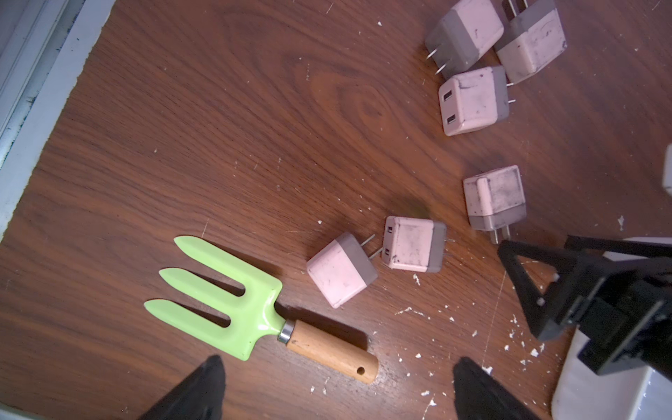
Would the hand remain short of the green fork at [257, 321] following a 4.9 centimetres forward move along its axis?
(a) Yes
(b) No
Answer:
(a)
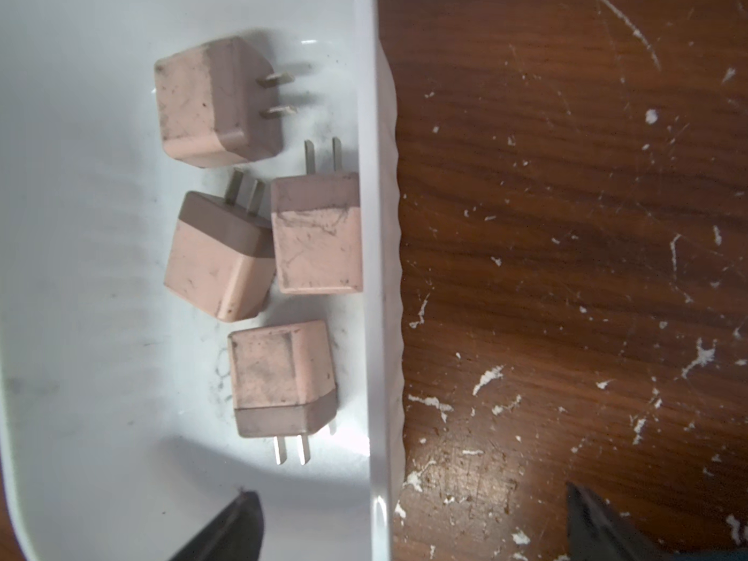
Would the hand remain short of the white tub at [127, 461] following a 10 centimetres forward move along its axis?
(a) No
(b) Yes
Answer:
(a)
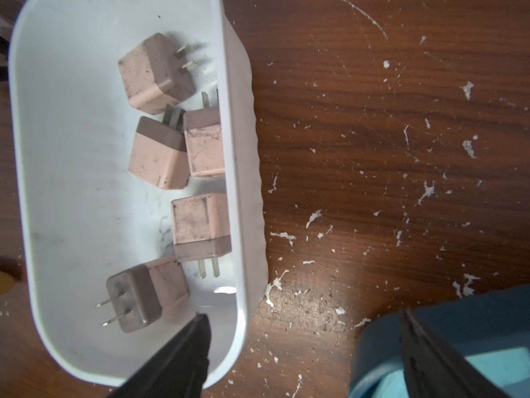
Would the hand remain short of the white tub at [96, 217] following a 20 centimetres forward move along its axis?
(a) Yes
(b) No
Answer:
(b)
